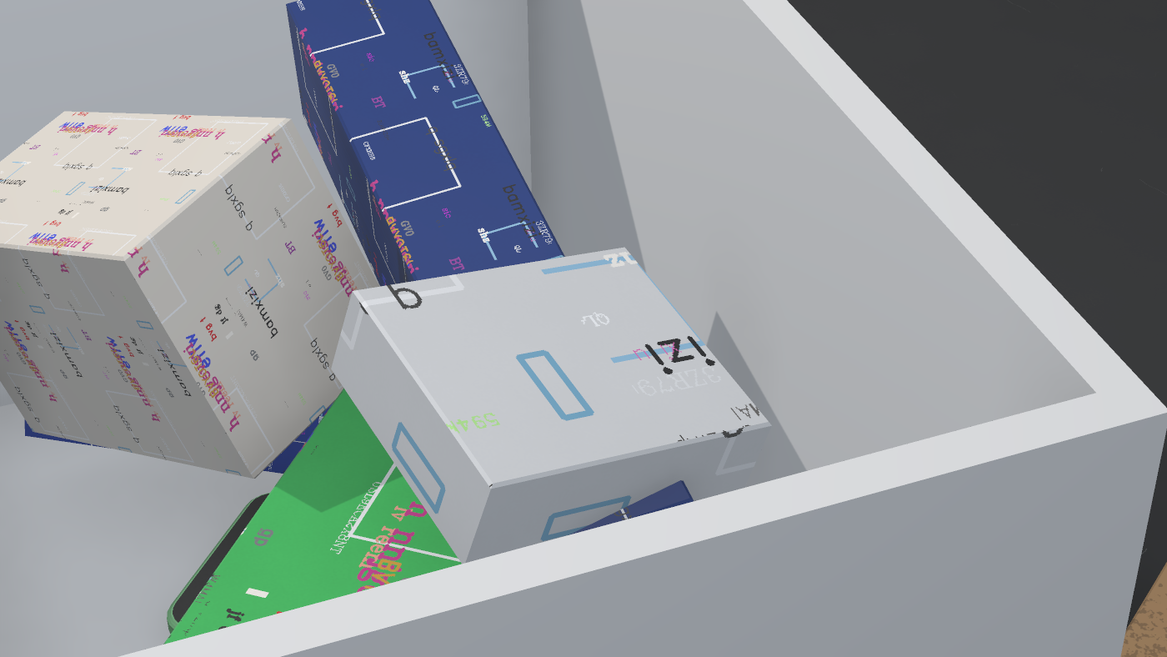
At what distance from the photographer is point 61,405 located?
2.138ft

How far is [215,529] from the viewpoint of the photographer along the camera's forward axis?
765 mm

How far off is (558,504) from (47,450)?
326 mm

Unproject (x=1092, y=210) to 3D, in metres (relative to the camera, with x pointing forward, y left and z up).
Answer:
(0.918, -0.208, 0.048)

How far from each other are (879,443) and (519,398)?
11.1 cm

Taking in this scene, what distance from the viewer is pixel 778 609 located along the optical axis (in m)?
0.464

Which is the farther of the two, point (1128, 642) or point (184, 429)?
point (1128, 642)

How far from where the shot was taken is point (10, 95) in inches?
29.37

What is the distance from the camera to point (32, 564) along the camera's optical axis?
752 millimetres

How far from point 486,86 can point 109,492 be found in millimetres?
197

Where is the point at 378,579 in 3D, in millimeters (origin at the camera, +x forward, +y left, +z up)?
(549, 50, -62)

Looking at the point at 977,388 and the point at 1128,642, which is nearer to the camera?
the point at 977,388

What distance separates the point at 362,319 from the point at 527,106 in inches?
11.45

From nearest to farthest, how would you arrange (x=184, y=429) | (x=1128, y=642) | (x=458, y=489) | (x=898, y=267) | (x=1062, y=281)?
(x=458, y=489) → (x=898, y=267) → (x=184, y=429) → (x=1128, y=642) → (x=1062, y=281)

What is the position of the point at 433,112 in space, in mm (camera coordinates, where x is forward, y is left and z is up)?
(634, 42, 61)

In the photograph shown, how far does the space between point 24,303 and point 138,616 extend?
14.9 centimetres

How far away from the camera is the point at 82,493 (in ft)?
2.558

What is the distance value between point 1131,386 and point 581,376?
0.136 metres

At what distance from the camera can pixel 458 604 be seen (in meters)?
0.430

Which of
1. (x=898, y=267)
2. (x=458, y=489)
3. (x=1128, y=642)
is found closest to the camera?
(x=458, y=489)

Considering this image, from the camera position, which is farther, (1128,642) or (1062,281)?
(1062,281)

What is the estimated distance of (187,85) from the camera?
76.9 centimetres

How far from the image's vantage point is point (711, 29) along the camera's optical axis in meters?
0.640
